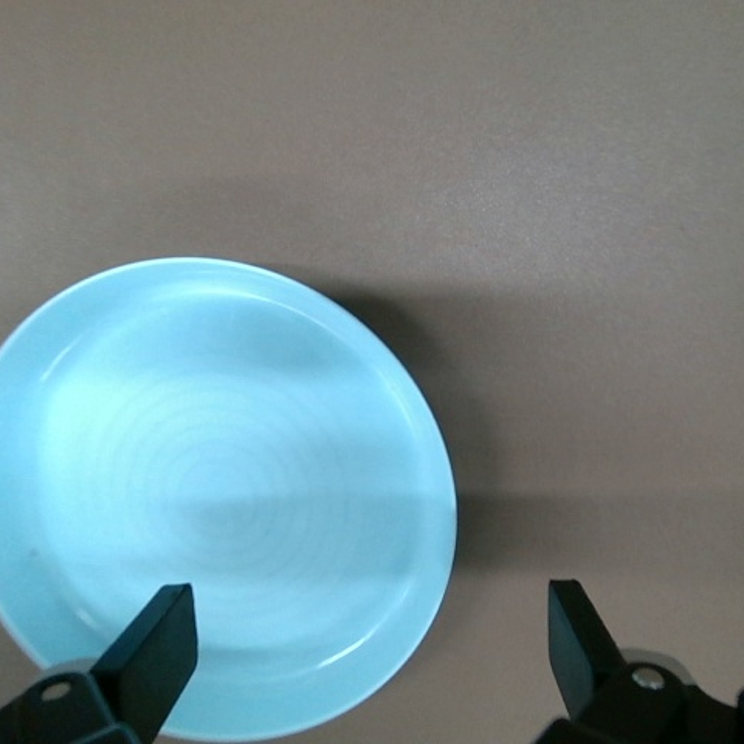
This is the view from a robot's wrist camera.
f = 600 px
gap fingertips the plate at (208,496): 10.5 centimetres.
